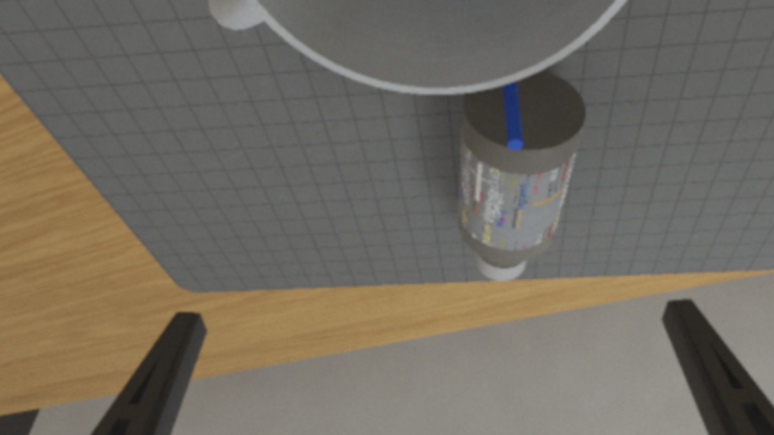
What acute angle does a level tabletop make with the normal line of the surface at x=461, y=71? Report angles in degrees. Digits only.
0
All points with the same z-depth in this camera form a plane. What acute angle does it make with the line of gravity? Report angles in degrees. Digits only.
37
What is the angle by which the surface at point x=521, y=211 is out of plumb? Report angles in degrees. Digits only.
87
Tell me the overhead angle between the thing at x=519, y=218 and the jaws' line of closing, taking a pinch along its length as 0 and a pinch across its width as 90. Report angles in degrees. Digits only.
89
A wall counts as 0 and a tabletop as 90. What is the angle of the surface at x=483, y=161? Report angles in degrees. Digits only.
48
